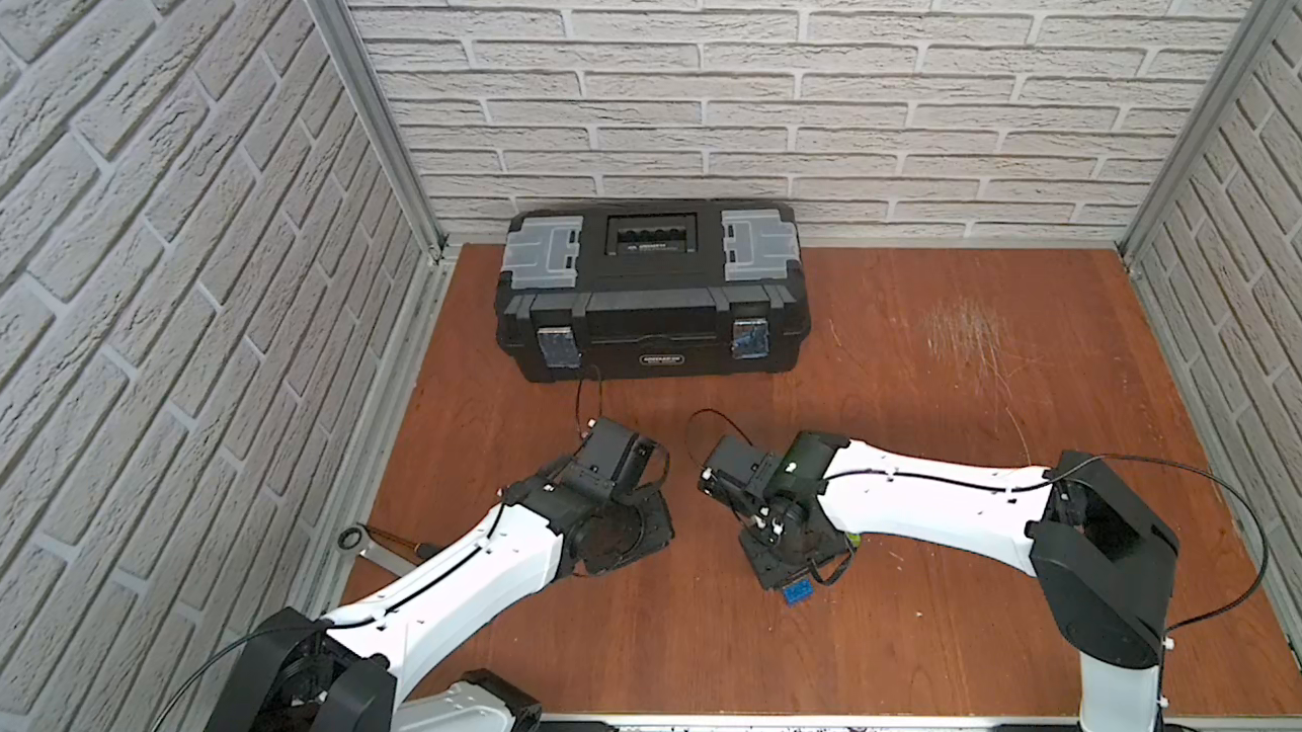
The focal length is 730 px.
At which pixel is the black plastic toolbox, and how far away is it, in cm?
(621, 292), 93.4 cm
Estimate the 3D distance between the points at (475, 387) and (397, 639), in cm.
62.1
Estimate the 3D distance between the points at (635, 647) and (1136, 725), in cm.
50.4
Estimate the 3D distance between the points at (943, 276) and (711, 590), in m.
0.617
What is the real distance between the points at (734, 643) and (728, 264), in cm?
45.8
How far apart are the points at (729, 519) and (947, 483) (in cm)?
24.3
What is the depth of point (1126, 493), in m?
0.514
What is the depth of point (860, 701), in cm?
80.0
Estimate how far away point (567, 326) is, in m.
0.942
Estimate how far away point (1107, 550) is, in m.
0.515
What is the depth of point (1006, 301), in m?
1.163
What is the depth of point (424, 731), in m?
0.537
